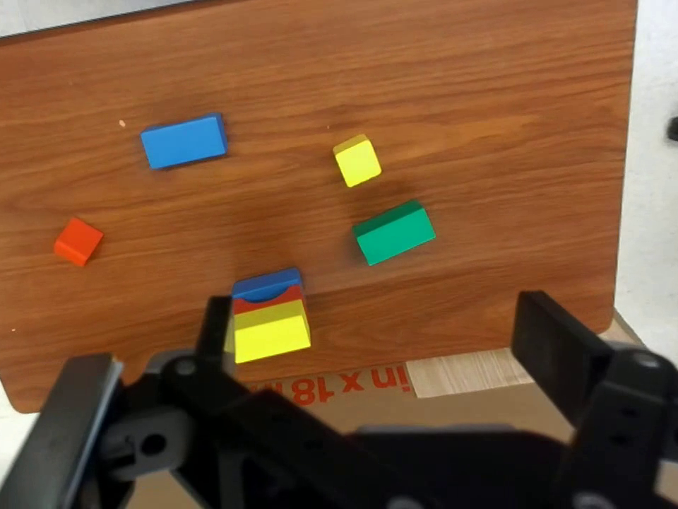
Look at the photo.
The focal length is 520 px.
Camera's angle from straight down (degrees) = 23
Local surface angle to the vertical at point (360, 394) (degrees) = 6
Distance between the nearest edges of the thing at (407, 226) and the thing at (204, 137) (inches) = 4.8
